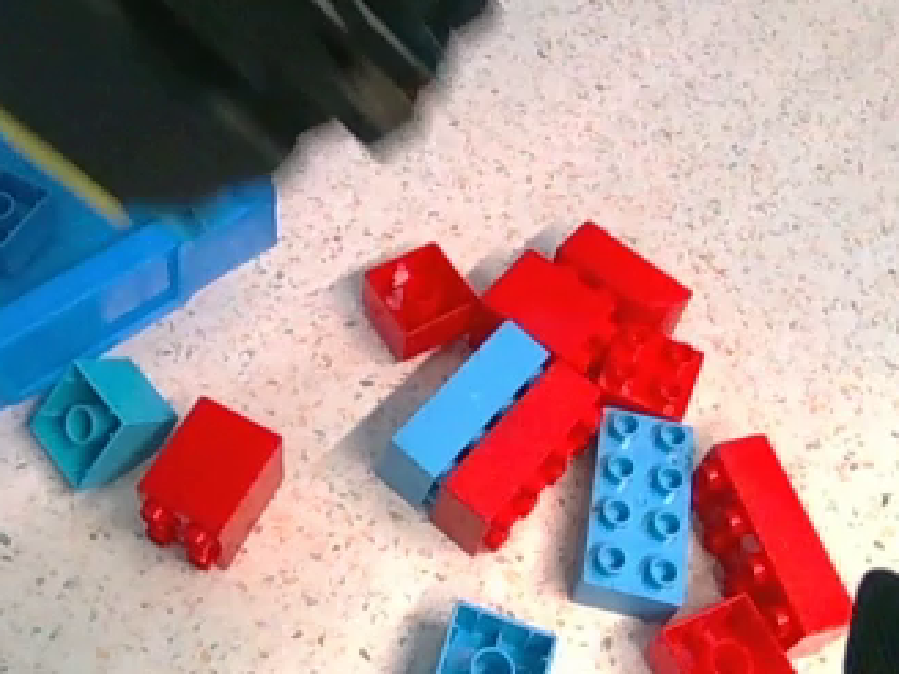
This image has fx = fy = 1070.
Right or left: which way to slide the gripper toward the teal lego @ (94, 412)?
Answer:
left
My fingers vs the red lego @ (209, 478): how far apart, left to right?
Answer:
4 cm to the left
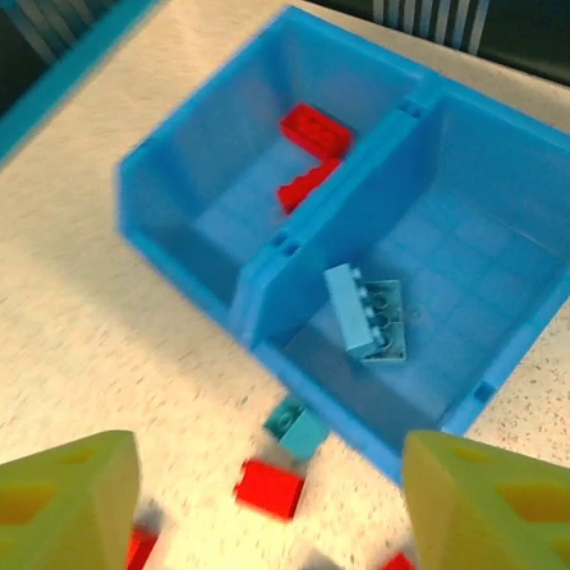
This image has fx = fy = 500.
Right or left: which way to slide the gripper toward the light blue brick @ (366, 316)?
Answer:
right
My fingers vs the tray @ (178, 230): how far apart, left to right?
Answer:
8 cm to the left
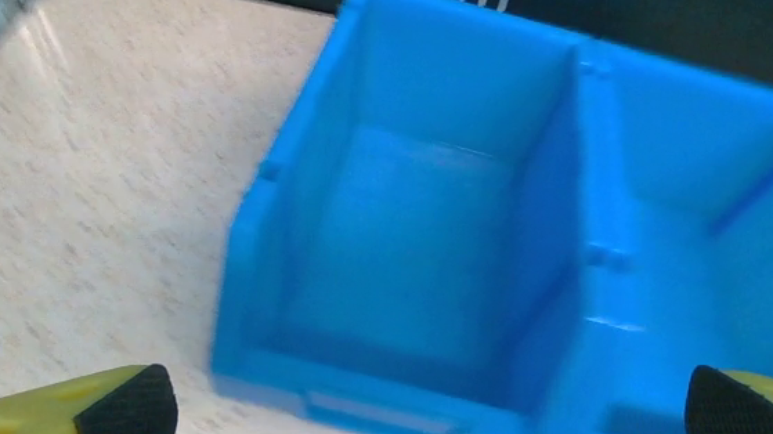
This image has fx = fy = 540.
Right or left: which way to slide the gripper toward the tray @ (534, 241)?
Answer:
right
